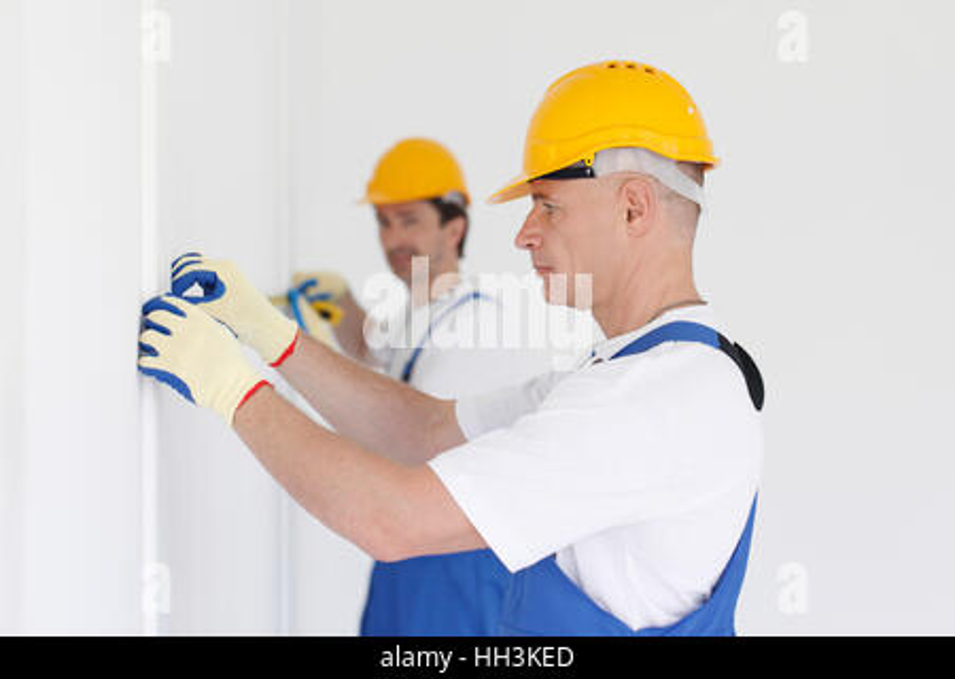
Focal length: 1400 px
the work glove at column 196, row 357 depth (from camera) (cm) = 162
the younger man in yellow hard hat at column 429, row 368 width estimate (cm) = 47
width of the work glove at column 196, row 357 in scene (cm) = 9
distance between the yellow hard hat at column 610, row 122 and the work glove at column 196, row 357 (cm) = 62
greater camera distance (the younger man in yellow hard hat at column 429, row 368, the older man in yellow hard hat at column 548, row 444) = younger man in yellow hard hat
